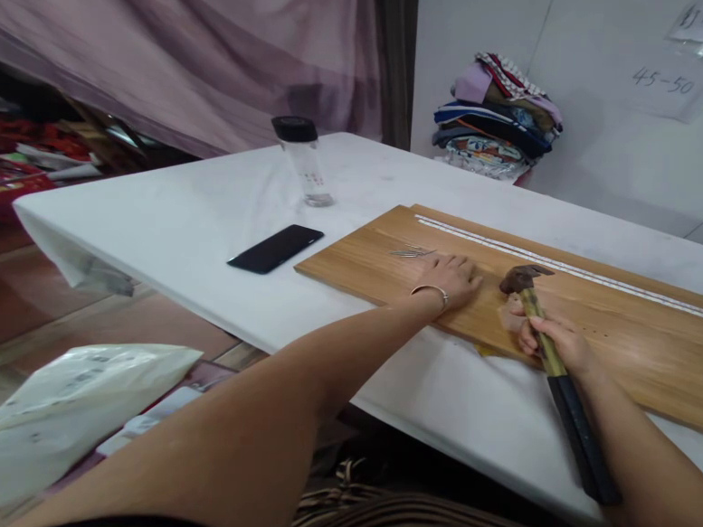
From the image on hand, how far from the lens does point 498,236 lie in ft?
1.74

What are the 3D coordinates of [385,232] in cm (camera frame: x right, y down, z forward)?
(6.6, -8.1, 57.7)

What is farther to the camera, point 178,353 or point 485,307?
point 178,353

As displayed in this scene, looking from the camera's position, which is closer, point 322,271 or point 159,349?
point 322,271

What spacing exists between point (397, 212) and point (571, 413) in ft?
1.84

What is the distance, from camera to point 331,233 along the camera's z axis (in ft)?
1.99

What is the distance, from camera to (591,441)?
0.665 ft

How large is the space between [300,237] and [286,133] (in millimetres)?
233

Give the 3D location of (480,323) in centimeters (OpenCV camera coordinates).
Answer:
(17.8, 11.6, 37.1)

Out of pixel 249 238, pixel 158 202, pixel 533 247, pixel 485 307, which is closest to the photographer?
pixel 485 307

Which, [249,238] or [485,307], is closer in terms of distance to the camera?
[485,307]

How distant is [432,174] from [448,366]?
0.71m

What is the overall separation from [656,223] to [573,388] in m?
1.21

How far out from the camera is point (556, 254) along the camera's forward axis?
18.27 inches

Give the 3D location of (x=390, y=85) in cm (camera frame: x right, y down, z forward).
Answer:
(22.5, -132.3, 171.2)

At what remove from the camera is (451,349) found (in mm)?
366

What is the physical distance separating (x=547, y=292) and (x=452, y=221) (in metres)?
0.29

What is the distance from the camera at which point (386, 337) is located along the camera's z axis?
290 millimetres

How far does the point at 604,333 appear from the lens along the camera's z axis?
313 millimetres

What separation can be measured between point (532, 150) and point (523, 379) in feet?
3.50

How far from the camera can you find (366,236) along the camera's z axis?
22.55 inches

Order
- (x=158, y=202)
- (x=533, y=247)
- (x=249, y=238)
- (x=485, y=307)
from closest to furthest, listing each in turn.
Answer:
(x=485, y=307) < (x=533, y=247) < (x=249, y=238) < (x=158, y=202)

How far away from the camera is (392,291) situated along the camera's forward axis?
1.448 feet
